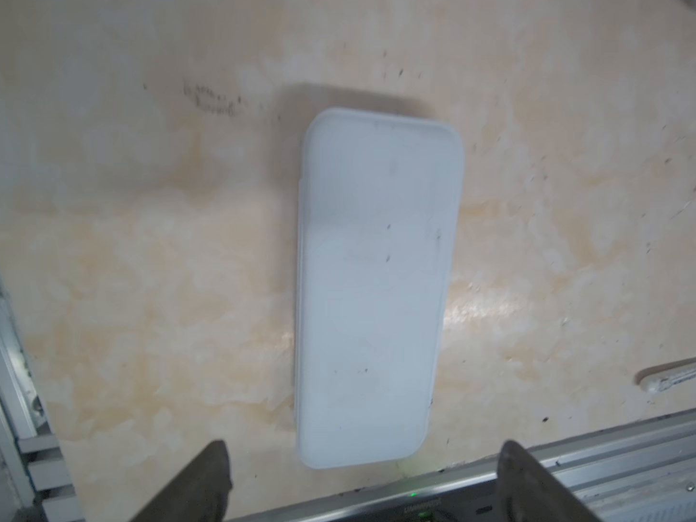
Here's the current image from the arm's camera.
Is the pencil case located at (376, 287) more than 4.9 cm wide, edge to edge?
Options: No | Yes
Yes
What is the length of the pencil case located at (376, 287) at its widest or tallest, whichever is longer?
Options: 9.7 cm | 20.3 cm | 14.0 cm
20.3 cm
